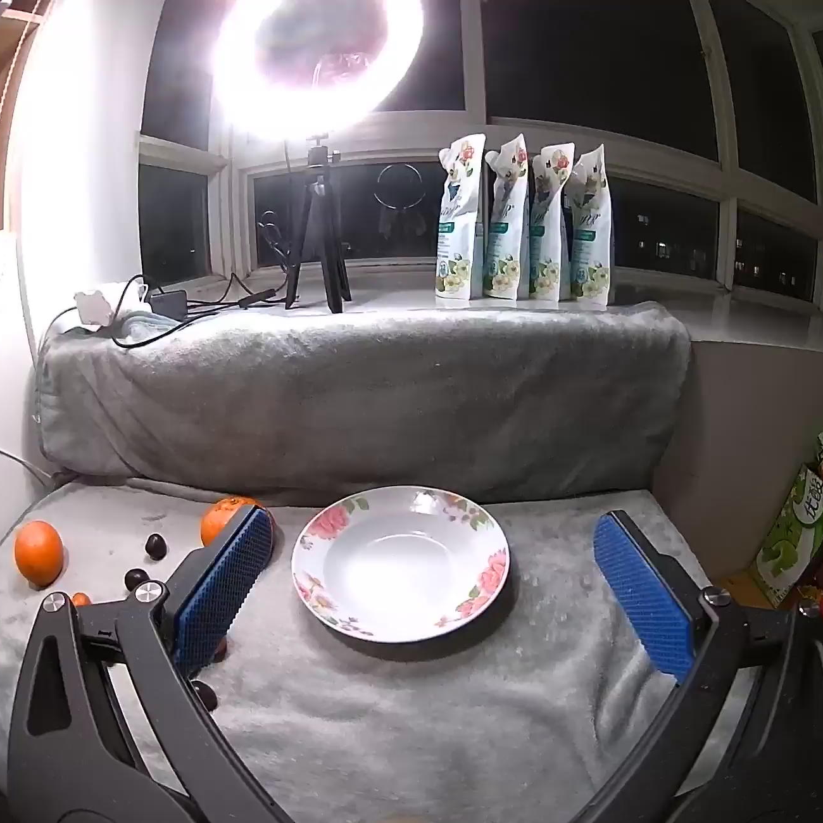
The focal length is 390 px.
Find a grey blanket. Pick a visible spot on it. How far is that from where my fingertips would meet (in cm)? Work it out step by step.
Where the fingertips would meet: at (432, 507), depth ≈ 12.9 cm
Grey blanket: at (485, 404), depth ≈ 36.1 cm
Ahead = object depth - fingertip depth = 36.1 - 12.9 = 23.2 cm
Right of the fingertips ≈ 5.1 cm
Down from the fingertips ≈ -3.2 cm
Total distance = √(ahead² + right² + down²) = √(23.2² + 5.1² + (-3.2)²) = 24.0 cm
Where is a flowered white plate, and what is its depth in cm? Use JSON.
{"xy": [394, 564], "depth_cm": 32.1}
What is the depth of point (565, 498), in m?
0.400
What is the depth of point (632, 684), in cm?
18.8
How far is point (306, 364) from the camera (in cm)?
33.8
